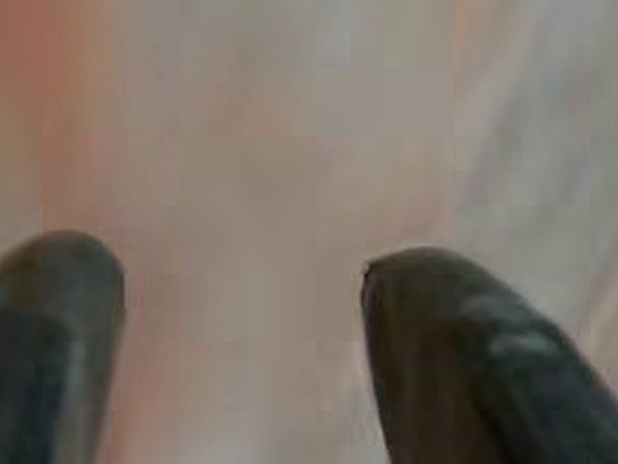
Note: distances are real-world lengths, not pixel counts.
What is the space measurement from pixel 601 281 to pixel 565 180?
0.151 ft

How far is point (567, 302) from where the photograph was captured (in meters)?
0.251

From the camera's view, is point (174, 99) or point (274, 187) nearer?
point (174, 99)

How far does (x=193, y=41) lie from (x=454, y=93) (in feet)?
0.190

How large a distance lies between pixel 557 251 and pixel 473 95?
0.206 feet

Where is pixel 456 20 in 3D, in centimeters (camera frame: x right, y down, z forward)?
(2.8, -4.1, 17.5)

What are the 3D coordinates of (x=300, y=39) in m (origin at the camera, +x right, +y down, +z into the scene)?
(-0.002, -0.037, 0.168)

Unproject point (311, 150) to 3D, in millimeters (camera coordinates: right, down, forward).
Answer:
(0, -17, 187)

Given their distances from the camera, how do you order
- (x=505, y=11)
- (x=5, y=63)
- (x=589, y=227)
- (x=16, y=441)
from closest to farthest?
(x=16, y=441), (x=5, y=63), (x=505, y=11), (x=589, y=227)

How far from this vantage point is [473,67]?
0.604ft

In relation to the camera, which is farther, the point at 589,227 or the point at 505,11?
the point at 589,227

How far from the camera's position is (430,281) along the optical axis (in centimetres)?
8.7

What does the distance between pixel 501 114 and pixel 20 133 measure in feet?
0.337

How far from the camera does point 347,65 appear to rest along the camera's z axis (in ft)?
0.573

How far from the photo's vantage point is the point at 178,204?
7.35 inches

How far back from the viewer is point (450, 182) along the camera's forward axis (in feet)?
0.672

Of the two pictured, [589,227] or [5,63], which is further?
[589,227]

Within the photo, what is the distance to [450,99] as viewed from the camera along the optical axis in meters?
0.188

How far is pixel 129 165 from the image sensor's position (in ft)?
0.579

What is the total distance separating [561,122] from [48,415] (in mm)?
164

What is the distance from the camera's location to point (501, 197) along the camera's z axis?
213 millimetres

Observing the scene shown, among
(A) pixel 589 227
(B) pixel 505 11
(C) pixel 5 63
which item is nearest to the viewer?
(C) pixel 5 63
